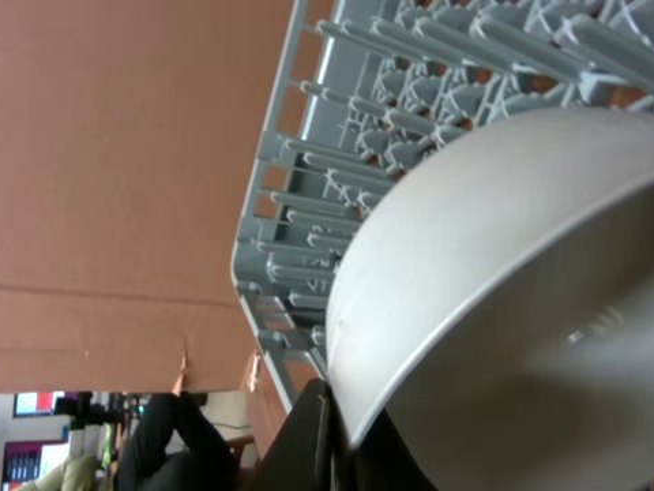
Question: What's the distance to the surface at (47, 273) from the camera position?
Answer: That's 51.2 centimeters.

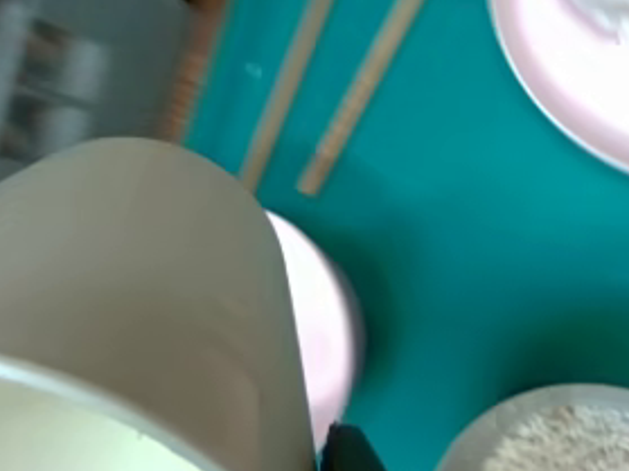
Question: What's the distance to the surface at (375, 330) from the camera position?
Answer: That's 33.3 centimeters.

